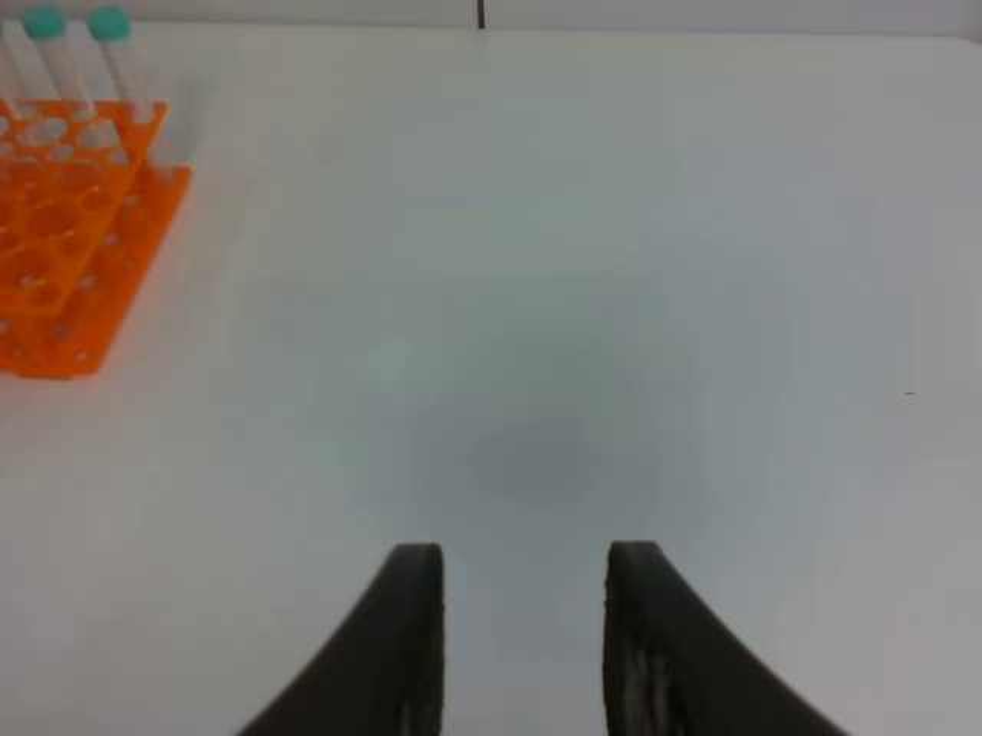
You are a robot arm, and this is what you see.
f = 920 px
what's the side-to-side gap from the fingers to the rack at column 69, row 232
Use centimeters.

19.9 cm left

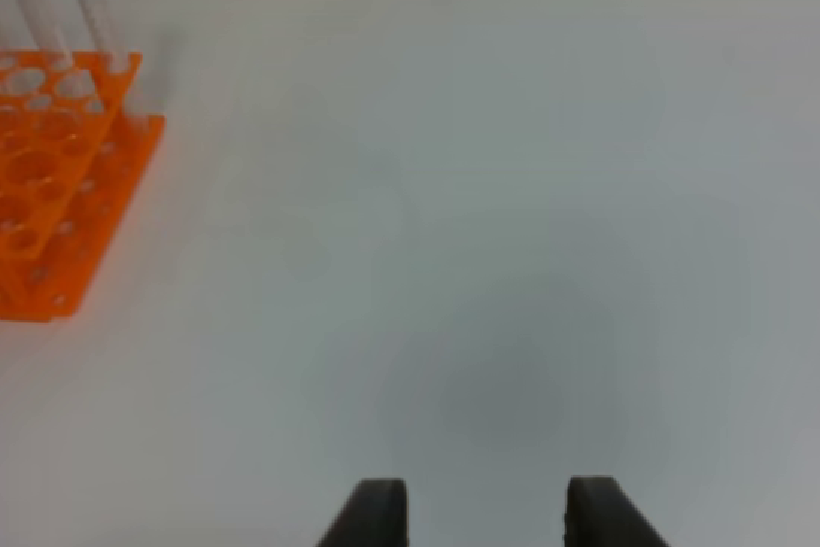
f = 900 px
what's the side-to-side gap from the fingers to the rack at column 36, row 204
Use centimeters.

19.9 cm left

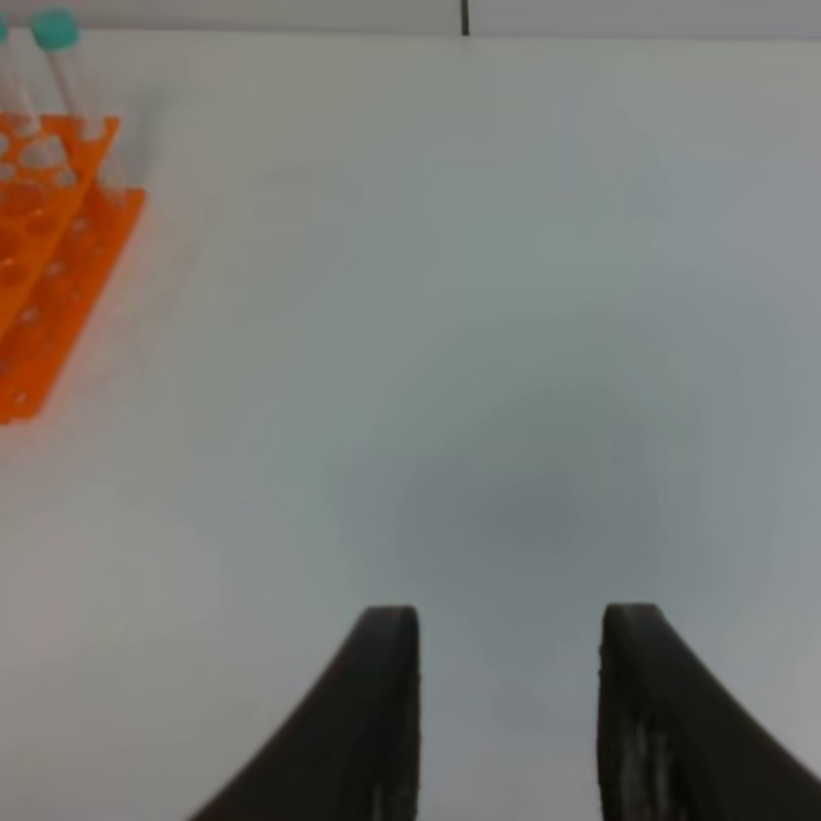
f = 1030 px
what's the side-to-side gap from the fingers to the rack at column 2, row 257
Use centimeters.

20.5 cm left

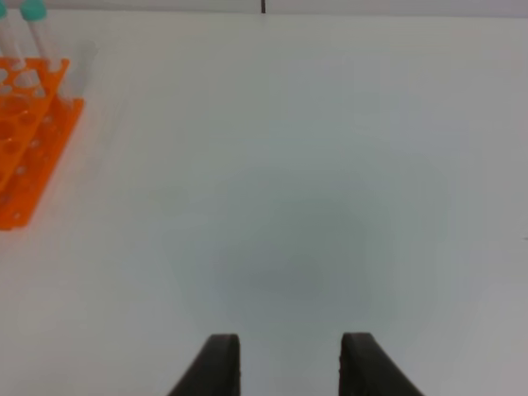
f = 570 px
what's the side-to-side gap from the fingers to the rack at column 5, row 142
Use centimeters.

20.2 cm left

